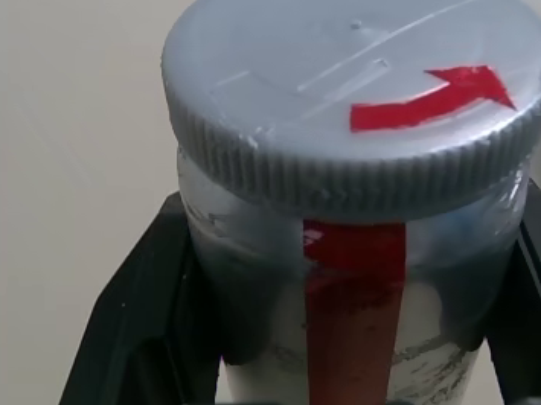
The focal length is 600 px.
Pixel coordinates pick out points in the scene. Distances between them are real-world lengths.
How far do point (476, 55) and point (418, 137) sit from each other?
0.058ft

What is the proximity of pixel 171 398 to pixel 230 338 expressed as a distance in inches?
0.61

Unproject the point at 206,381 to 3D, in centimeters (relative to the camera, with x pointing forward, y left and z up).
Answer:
(9.5, 1.0, -2.8)

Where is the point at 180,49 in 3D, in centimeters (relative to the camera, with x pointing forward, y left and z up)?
(7.8, 1.2, 2.0)

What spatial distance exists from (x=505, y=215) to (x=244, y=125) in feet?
0.124

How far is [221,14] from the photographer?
83 millimetres

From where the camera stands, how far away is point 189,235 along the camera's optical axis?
0.322 feet

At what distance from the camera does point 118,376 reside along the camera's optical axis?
0.076 metres

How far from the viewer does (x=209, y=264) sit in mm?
90

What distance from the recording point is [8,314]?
0.208m

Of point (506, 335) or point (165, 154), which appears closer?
point (506, 335)

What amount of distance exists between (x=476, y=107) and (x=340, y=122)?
0.052 ft

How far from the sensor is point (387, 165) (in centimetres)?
6.3

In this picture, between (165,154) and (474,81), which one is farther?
(165,154)

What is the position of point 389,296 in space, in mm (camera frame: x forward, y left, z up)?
(78, -16, -12)

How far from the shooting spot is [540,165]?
0.810 feet

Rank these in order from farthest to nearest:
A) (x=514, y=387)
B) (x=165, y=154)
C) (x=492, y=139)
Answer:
(x=165, y=154) → (x=514, y=387) → (x=492, y=139)

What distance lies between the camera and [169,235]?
98 mm

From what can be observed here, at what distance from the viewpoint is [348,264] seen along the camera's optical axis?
2.93 inches

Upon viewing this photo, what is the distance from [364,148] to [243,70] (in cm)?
2.0

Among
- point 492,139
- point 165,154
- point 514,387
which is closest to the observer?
point 492,139
